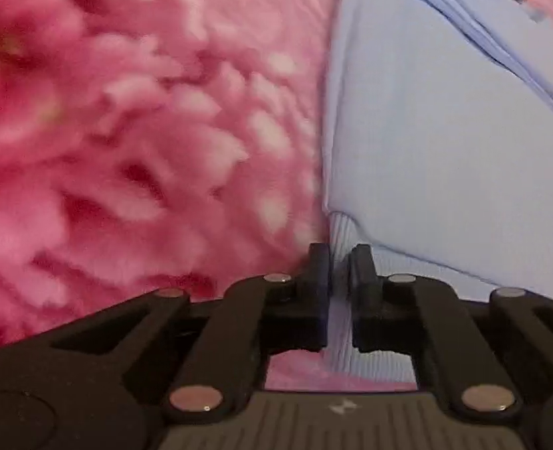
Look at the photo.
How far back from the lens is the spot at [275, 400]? about 6.8cm
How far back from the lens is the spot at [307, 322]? about 10.2cm
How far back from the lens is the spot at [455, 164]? about 24.5cm
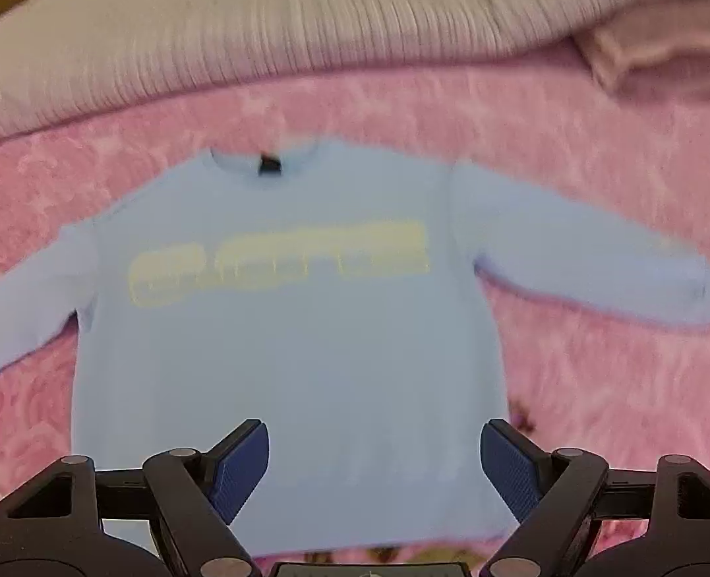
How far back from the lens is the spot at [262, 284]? about 52.9cm
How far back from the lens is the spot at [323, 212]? about 59.2cm
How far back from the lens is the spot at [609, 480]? about 7.8cm
